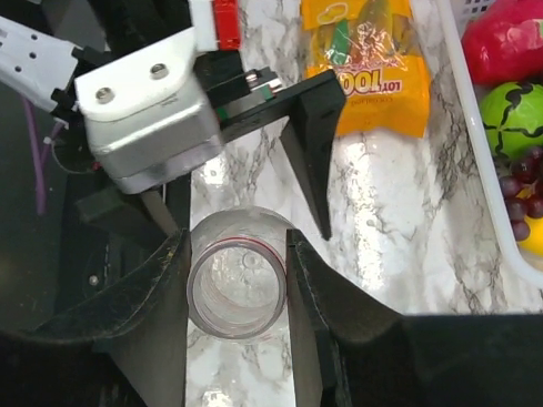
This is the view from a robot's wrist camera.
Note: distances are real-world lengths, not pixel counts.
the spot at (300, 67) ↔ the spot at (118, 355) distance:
526 mm.
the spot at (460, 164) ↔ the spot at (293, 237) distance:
423 mm.
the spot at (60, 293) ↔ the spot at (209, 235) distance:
439 mm.
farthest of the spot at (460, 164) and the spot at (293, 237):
The spot at (460, 164).
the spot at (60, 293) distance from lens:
515 mm.
